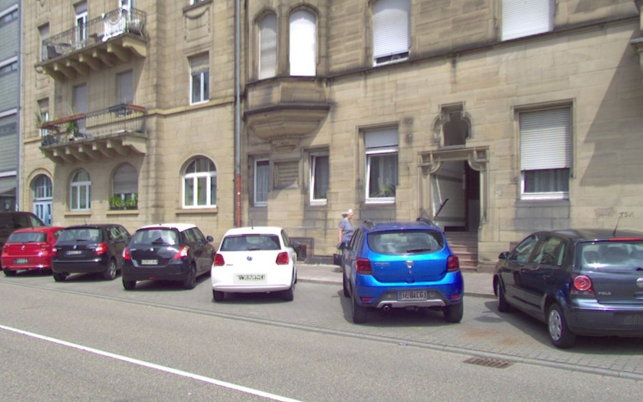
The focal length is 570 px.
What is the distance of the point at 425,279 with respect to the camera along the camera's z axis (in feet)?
28.7

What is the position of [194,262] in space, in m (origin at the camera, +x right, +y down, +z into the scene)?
(-2.93, 1.38, 12.81)

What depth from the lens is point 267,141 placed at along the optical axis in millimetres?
18260

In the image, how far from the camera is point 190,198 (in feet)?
68.6

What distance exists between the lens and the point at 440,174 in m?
16.0

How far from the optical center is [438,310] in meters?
9.31

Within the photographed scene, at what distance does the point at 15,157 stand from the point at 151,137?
41.8ft

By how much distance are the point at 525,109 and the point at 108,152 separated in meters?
15.6

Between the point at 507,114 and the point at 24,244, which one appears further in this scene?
the point at 24,244

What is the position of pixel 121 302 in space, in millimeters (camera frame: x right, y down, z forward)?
(-4274, 2103, 11702)

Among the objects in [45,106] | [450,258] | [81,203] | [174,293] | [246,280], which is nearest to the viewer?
[450,258]

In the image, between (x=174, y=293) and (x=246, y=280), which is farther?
(x=174, y=293)

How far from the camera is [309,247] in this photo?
17.1 metres

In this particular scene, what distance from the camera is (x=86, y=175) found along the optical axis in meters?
27.0

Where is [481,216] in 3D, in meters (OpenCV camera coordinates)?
(4.61, 0.45, 17.32)

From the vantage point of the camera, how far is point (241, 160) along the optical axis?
18.9 meters

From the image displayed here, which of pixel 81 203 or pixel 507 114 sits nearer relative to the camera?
pixel 507 114

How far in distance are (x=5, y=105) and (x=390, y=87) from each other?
23815 mm

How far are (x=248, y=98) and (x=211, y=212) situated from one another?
4348 mm

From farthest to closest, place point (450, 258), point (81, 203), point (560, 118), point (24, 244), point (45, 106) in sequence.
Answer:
point (45, 106) → point (81, 203) → point (24, 244) → point (560, 118) → point (450, 258)

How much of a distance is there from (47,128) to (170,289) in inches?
553

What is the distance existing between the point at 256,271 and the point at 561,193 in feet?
24.1

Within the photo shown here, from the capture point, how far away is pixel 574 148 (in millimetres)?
13419
